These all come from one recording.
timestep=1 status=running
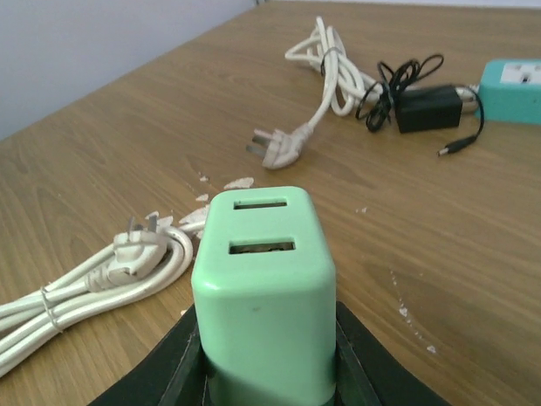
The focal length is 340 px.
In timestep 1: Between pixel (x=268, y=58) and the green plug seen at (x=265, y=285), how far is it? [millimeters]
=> 497 mm
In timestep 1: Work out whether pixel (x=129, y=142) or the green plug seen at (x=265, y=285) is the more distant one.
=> pixel (x=129, y=142)
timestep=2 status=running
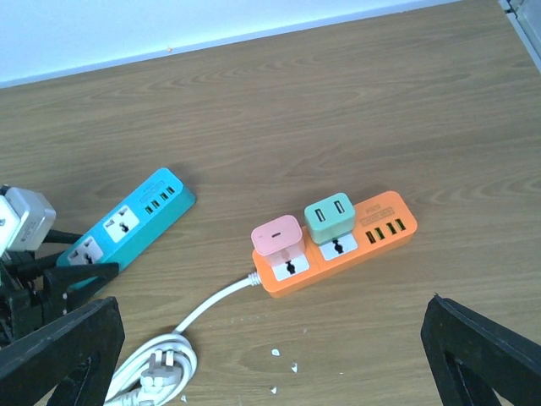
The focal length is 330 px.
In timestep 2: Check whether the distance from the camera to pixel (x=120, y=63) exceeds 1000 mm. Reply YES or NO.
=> NO
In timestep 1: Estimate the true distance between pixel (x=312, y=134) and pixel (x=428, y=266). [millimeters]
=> 174 mm
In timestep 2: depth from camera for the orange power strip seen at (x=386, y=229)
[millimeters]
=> 314 mm
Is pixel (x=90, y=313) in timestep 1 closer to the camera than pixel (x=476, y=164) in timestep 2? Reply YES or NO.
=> YES
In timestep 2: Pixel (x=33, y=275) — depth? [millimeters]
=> 291 mm
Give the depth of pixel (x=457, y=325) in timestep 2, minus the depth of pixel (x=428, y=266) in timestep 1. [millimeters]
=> -129 mm
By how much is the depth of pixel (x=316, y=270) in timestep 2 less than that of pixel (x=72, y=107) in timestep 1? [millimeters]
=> 234 mm
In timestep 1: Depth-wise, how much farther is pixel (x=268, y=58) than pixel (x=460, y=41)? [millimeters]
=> 96 mm
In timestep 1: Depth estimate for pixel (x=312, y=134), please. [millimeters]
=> 336 mm
